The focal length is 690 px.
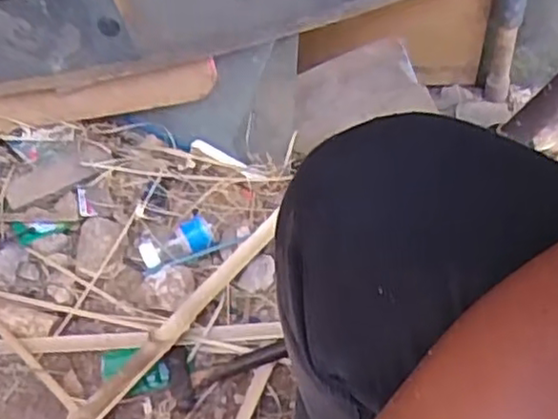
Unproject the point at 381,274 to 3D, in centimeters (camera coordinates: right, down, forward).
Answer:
(5.2, 3.3, 34.3)

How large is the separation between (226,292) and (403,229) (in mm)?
505

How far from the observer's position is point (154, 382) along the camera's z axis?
794 mm

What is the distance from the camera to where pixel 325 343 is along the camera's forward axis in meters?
0.35

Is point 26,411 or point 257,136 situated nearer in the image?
point 26,411

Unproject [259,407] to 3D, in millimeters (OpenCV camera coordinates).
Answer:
(-21, 218, 758)

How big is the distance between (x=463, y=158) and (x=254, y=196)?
0.56 meters

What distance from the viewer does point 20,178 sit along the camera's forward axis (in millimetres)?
953

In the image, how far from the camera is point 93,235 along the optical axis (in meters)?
0.90

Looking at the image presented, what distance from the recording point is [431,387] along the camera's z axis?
0.911ft

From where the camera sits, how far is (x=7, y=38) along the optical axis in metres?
0.89

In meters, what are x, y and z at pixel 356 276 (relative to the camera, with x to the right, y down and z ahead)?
(0.039, 0.034, 0.343)

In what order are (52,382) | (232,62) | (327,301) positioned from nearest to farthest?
1. (327,301)
2. (52,382)
3. (232,62)

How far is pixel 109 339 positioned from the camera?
2.724ft

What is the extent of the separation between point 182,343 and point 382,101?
0.41 metres

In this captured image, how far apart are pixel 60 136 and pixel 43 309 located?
256mm

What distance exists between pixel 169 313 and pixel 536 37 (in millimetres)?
645

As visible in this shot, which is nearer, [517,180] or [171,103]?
[517,180]

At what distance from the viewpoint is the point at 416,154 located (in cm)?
38.1

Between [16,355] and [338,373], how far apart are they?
0.57 meters

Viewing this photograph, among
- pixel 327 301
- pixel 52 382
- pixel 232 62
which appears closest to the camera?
pixel 327 301

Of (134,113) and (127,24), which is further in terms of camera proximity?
(134,113)

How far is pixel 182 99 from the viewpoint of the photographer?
0.93 m
